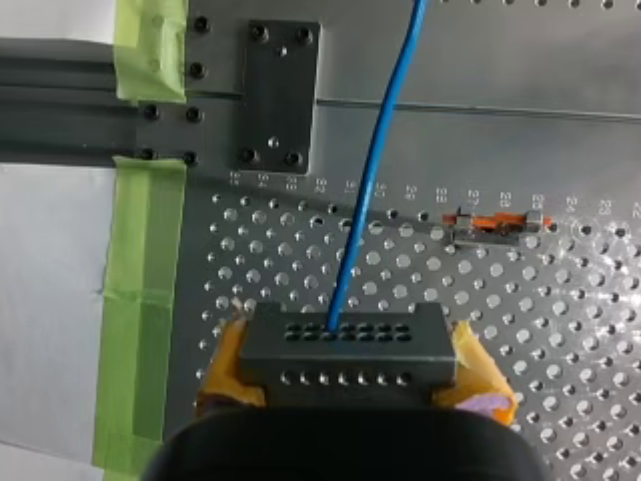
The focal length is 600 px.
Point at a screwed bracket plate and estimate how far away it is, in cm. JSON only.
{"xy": [281, 47], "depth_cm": 40.0}
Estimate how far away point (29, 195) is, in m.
0.432
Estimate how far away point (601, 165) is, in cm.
37.7
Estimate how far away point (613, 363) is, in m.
0.377
